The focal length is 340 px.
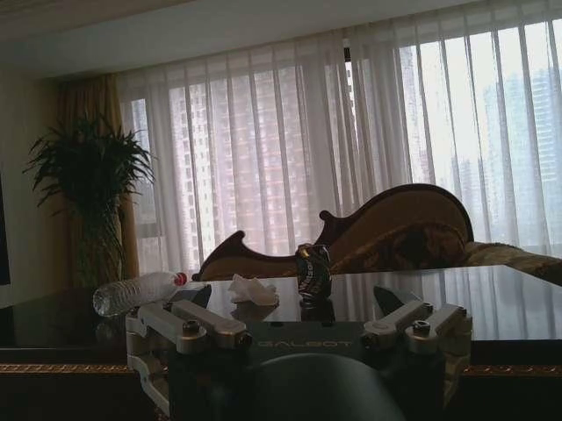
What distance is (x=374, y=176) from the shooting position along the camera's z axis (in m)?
2.575

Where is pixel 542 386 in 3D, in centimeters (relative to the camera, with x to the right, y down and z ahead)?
(26.9, 17.7, 34.6)

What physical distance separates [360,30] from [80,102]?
2358mm

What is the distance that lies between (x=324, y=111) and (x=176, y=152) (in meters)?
1.257

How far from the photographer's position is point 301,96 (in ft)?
8.762

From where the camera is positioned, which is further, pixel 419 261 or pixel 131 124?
pixel 131 124

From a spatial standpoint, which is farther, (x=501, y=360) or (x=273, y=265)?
(x=273, y=265)

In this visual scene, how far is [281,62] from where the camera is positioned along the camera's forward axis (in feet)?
8.858

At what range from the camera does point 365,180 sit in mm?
2580

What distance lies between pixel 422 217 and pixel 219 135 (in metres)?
1.708

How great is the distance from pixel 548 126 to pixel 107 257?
3.147 m

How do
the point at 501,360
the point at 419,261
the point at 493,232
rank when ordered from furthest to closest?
the point at 493,232 > the point at 419,261 > the point at 501,360

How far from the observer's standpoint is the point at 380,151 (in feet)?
8.442

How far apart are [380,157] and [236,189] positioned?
3.752ft

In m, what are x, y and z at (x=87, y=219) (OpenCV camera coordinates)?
(-1.230, 0.044, 2.202)

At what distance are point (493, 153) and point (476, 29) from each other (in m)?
0.908

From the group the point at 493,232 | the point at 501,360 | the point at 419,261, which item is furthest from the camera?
the point at 493,232

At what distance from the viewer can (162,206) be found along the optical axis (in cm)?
290.1

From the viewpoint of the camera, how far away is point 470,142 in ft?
8.006

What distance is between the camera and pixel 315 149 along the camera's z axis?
2.650 meters

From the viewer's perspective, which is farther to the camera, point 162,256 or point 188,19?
point 162,256

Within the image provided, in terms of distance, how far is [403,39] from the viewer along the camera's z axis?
2.541 metres

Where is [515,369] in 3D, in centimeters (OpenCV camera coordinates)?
(24.5, 16.2, 35.1)
